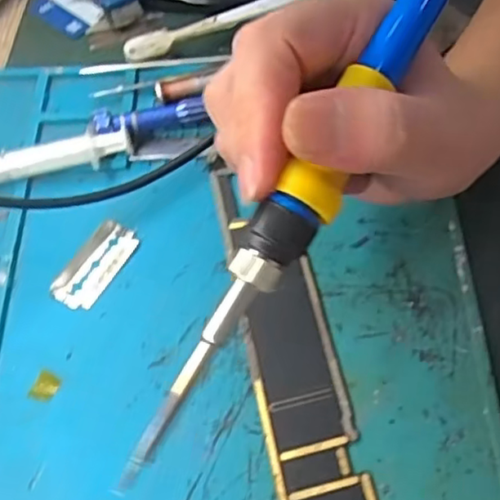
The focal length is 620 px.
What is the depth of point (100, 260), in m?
0.281
